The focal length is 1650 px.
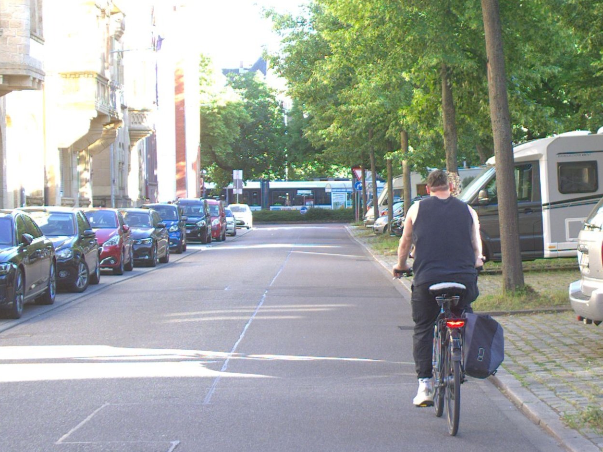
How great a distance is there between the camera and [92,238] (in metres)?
29.0

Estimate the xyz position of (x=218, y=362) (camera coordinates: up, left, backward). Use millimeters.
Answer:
(-1246, 762, -15140)

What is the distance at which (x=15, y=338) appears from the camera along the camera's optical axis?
63.2 ft

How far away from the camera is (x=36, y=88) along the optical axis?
44.2 meters

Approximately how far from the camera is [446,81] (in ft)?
121

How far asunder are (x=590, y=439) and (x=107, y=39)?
39.6 meters

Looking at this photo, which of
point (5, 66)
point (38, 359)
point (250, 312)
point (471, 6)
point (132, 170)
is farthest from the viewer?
point (132, 170)

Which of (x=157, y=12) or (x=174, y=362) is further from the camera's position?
(x=157, y=12)

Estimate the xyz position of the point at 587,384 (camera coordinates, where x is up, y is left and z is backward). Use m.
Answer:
(-1.26, -2.29, -13.13)

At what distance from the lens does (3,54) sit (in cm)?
3718

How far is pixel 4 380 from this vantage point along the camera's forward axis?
1419 cm

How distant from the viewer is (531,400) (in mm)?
12579

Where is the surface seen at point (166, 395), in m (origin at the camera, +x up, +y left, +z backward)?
(-1.29, 1.04, -12.60)

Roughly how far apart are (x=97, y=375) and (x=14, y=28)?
953 inches

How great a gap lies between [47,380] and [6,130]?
2686 cm

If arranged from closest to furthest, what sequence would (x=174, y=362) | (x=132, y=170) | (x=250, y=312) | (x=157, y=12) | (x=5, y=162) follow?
(x=174, y=362) < (x=250, y=312) < (x=5, y=162) < (x=132, y=170) < (x=157, y=12)

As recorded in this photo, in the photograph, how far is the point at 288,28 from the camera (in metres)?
47.6

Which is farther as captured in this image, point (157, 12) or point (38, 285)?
point (157, 12)

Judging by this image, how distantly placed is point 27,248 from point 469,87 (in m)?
16.6

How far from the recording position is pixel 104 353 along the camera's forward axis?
1643 centimetres

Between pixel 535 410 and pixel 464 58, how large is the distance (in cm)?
2127

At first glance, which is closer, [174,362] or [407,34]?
[174,362]

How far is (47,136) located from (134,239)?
12.3 m
